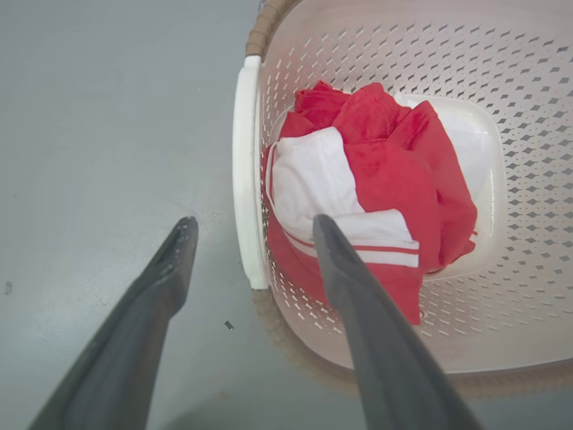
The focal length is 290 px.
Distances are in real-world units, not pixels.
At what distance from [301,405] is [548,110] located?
36.6 centimetres

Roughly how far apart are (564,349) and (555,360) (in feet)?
0.052

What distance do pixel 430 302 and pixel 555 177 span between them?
166 mm

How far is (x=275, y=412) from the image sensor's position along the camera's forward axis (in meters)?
0.297

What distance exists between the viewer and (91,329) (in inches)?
10.64

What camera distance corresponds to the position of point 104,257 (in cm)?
27.9

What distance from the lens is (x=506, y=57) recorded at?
249 mm

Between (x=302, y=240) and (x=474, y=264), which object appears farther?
(x=474, y=264)

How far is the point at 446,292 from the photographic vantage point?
0.902ft

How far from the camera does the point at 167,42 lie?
0.301 meters

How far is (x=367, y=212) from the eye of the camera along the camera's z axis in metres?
0.202

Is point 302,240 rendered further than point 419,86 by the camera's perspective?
No

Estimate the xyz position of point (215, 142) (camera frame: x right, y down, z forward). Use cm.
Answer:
(-7.5, -7.6, 29.9)

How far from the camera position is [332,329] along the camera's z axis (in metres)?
0.203

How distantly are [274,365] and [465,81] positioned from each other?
0.337 meters

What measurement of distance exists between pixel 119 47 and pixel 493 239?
0.454 m

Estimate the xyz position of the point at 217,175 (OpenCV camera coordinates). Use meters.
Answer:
(-0.072, -0.041, 0.297)

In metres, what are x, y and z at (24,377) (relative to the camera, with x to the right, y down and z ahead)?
(-0.262, 0.164, 0.266)

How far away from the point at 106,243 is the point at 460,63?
14.73 inches

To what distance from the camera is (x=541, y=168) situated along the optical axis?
0.942 feet
